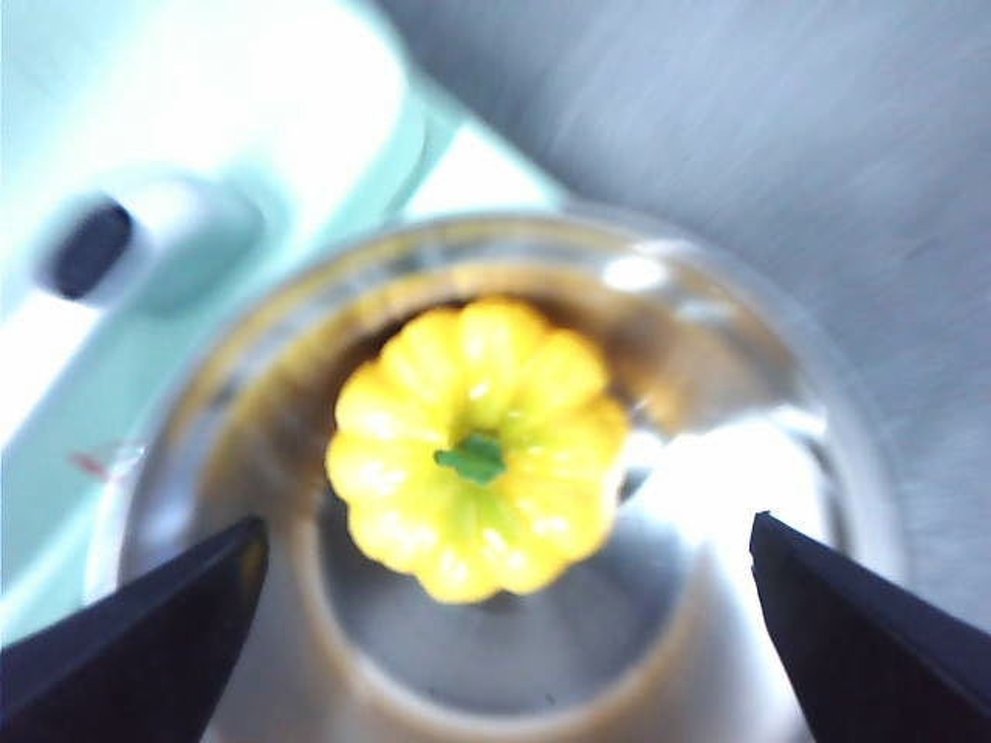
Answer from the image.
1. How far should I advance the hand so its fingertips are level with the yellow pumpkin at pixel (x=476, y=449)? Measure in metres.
Roughly 0.045 metres
